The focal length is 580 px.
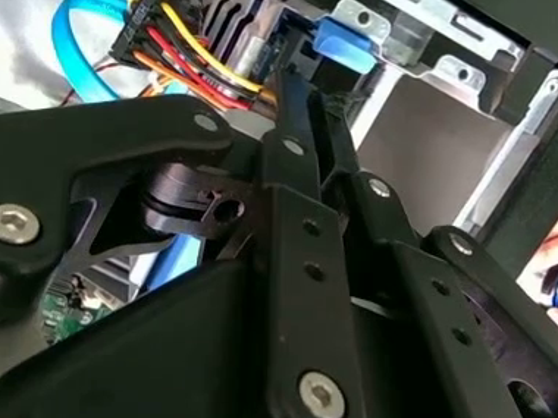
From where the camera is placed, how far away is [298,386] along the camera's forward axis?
6.6cm

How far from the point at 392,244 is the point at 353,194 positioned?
1.9cm

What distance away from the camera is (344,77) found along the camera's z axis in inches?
6.57

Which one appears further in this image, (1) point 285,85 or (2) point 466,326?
(1) point 285,85

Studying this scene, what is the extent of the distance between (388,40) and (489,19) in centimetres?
2.8

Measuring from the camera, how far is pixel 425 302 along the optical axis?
8.9 centimetres

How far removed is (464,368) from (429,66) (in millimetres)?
110

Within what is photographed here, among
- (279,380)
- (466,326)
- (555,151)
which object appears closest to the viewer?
(279,380)

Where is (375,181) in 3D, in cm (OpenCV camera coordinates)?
(2.1, -0.6, 12.9)

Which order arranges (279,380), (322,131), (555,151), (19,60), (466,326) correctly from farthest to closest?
1. (19,60)
2. (555,151)
3. (322,131)
4. (466,326)
5. (279,380)

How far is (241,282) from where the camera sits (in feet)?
0.287

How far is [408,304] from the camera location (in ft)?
0.298

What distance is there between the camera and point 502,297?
0.109m

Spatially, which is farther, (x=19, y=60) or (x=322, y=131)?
(x=19, y=60)

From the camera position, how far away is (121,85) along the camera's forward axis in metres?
0.303

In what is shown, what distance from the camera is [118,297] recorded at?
25.8 centimetres

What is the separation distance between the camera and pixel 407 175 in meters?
0.245

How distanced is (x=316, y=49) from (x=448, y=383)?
0.104 metres

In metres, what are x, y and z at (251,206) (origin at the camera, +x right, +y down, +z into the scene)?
(-0.005, -0.001, 0.105)

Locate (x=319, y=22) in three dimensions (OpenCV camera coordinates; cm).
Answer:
(1.1, -5.1, 15.6)

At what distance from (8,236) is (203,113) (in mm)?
51

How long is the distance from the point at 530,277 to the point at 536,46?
294 mm

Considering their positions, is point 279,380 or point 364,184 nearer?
point 279,380
